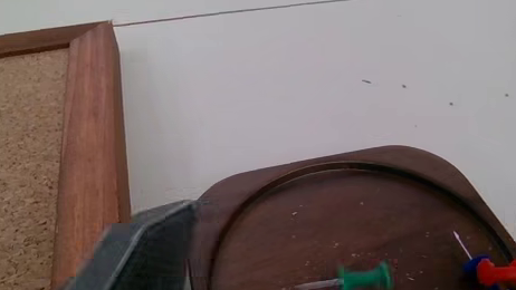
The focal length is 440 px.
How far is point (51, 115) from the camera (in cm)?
17.0
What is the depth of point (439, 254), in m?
0.14
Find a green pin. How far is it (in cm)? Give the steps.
Position in the image: (351, 281)
Edges: (295, 289), (391, 276)
Apparent span = sqrt((391 - 295)^2 + (289 - 276)^2) = 97 px
Actual span ≈ 2.8 cm
Depth = focal length * actual span / apparent span = 440 * 2.8 / 97 = 12.7 cm
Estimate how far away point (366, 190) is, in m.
0.15
